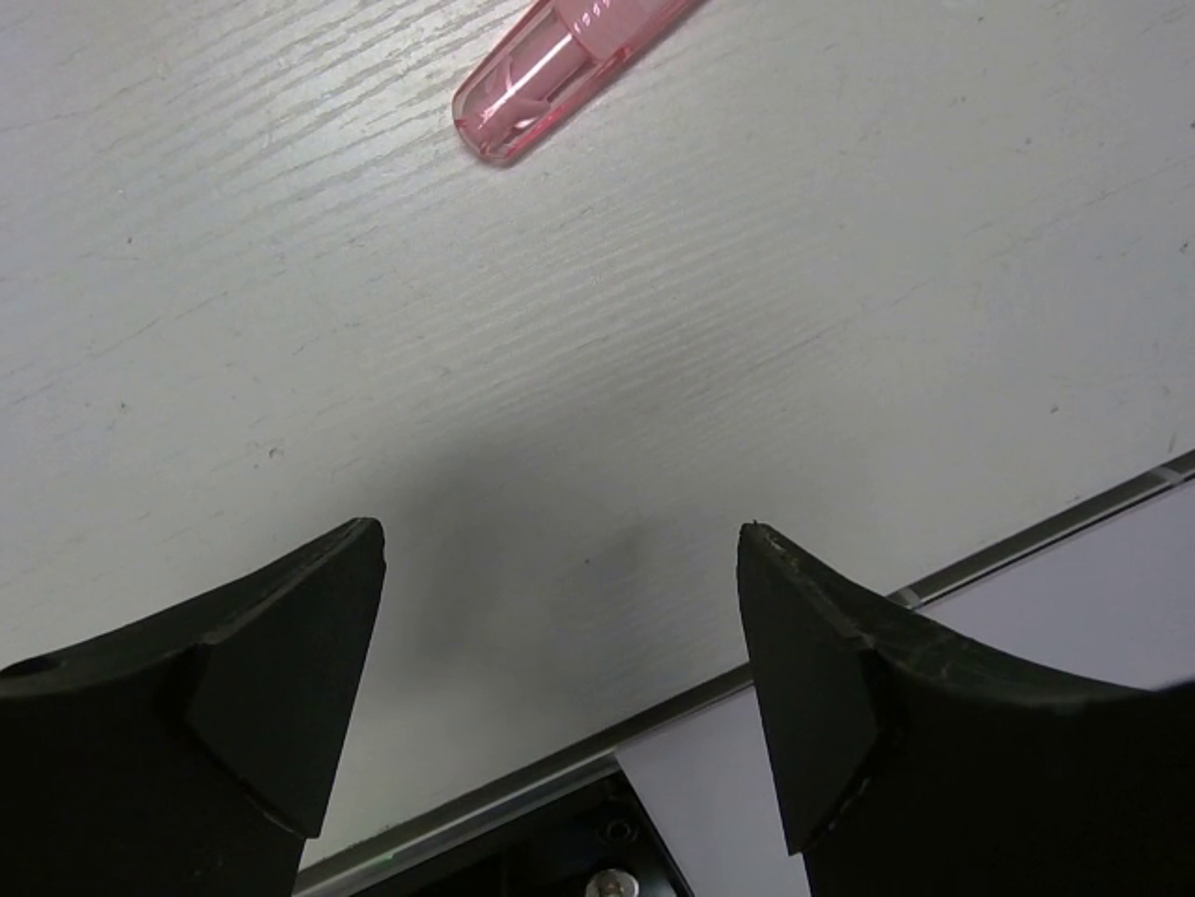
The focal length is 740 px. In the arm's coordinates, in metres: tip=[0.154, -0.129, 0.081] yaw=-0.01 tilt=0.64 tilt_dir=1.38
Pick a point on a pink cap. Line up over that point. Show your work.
Pink cap: at (570, 45)
Going straight down, the gripper lands at: (535, 450)
Error right in the image ≈ 0.010 m
Error up in the image ≈ 0.107 m
Image right, in the arm's axes = (cos(yaw), sin(yaw)) = (cos(-0.01), sin(-0.01)) = (1.000, -0.010)
Image up, in the arm's axes = (-sin(yaw), cos(yaw)) = (0.010, 1.000)
Move = error right × image right + error up × image up = 0.010 × (1.000, -0.010) + 0.107 × (0.010, 1.000) = (0.011, 0.107) m
Target = tip + move = (0.154, -0.129) + (0.011, 0.107) = (0.165, -0.022) m
Distance to move = √(0.011² + 0.107²) = 0.108 m
Lined up to begin with (within 0.02 m)? 0.108 ≥ 0.02, so no
